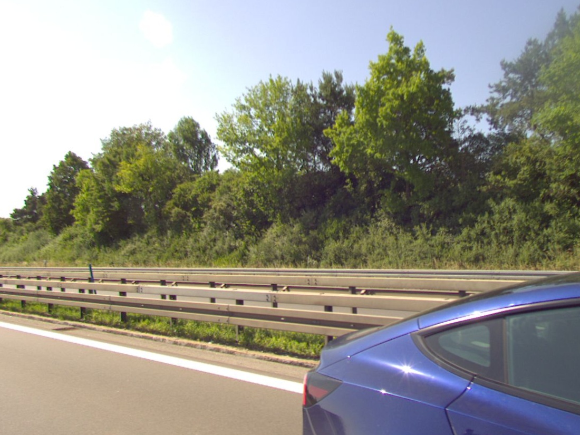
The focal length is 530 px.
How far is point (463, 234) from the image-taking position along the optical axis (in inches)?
995

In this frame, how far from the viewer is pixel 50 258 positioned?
61.4 metres

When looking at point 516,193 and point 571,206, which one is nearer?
point 571,206

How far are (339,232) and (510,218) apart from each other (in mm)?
10501

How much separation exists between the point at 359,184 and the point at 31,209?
59083 mm

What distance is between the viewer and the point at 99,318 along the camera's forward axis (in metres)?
12.2

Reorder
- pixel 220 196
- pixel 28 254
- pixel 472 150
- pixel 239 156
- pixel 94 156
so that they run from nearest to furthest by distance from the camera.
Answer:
pixel 472 150 < pixel 239 156 < pixel 220 196 < pixel 94 156 < pixel 28 254

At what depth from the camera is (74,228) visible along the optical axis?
219 ft

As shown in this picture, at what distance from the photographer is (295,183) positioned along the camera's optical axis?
125 ft

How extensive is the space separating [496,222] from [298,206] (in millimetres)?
14725

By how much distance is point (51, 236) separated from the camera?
220ft

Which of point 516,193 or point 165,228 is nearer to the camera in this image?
point 516,193

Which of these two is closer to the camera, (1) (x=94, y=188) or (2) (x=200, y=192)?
(2) (x=200, y=192)

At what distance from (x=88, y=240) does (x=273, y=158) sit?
3046 cm

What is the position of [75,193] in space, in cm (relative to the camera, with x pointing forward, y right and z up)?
(6783, -2646, 276)

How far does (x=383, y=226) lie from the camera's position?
3001 cm

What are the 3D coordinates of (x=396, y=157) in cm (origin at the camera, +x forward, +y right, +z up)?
(3081, 632, 341)

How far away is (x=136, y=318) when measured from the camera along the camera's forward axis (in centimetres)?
1134

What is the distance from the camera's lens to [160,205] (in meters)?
50.2

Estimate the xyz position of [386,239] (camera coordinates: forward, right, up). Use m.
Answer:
(29.52, 5.48, -1.21)

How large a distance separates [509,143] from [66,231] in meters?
53.6

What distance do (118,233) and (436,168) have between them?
3493 cm

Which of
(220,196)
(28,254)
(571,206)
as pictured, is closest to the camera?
(571,206)
